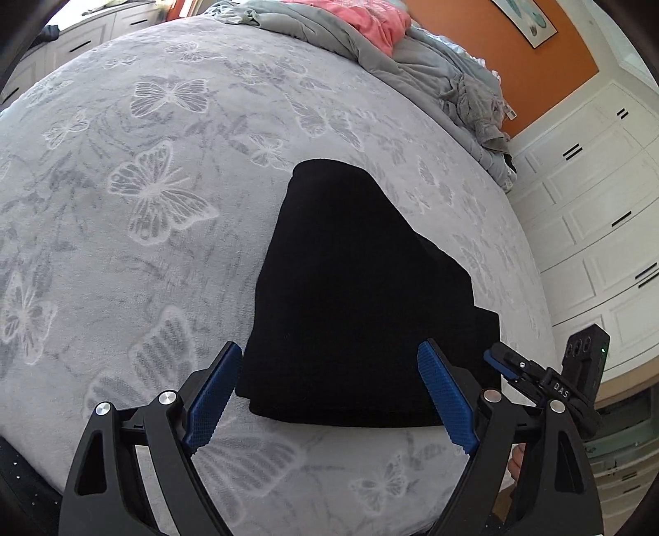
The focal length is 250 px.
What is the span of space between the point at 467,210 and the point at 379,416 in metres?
0.56

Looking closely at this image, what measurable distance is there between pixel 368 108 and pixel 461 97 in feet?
2.97

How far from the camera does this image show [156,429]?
0.05 meters

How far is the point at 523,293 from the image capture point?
0.61 m

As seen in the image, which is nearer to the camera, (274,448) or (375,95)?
(274,448)

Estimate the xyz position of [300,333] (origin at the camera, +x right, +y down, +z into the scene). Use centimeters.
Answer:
(-2.0, 3.8, 16.7)

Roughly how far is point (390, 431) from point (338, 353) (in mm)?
111

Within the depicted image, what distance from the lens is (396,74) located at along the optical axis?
0.83 m

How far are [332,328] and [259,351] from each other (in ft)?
0.17

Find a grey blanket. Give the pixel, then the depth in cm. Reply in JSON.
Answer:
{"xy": [144, 185], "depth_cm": 17.2}

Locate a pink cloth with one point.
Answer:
[370,20]

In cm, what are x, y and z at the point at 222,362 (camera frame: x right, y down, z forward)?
(-4.5, 3.5, 9.5)

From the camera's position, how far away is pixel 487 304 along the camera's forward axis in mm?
416

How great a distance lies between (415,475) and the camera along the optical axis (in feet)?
0.64

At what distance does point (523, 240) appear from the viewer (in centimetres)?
94.6

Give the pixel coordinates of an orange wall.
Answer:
(514,69)

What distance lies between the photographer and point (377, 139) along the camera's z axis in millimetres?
453

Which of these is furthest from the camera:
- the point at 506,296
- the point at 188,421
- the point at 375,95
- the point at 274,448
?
the point at 375,95

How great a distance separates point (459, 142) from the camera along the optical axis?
3.305 ft

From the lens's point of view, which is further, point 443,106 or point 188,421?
point 443,106
